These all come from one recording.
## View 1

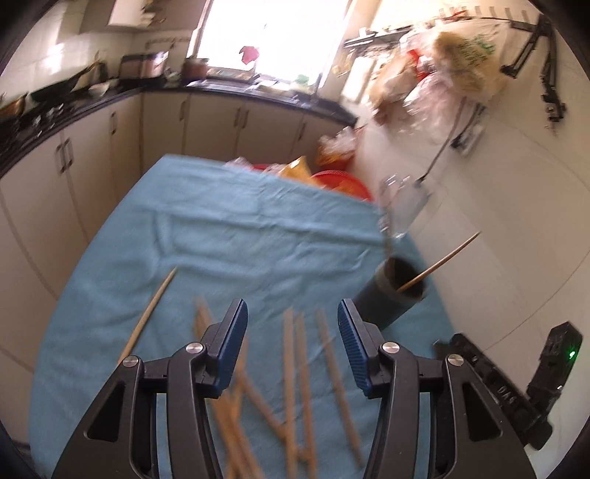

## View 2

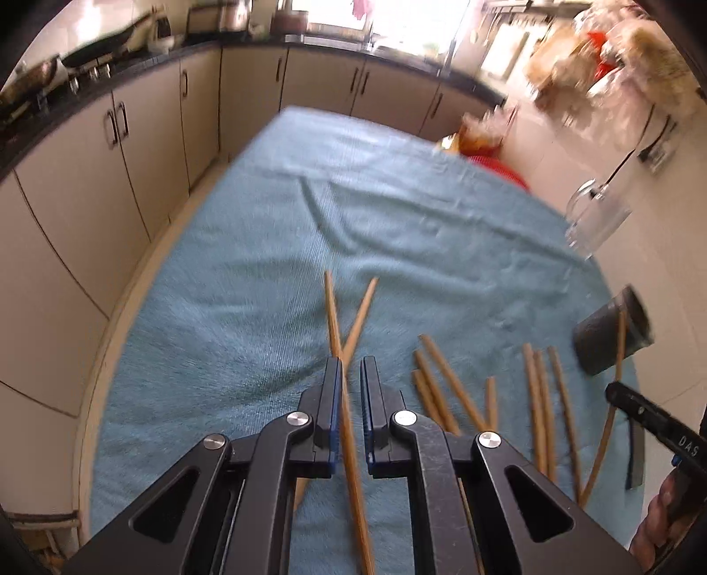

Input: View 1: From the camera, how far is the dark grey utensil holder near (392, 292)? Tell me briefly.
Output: About 26.4cm.
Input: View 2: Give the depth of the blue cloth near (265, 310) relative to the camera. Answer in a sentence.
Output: The depth is 18.2cm.
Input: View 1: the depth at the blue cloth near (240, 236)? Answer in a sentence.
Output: It's roughly 38.0cm from the lens.
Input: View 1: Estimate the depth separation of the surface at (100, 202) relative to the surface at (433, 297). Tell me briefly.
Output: 50.0cm farther.
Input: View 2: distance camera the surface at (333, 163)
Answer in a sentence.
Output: It's about 30.7cm away.
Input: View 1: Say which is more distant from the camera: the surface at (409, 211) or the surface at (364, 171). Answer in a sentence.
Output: The more distant is the surface at (364, 171).
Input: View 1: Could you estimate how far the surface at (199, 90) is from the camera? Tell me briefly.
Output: Maybe 105.5cm.
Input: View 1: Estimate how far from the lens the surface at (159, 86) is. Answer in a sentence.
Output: That's 100.7cm.
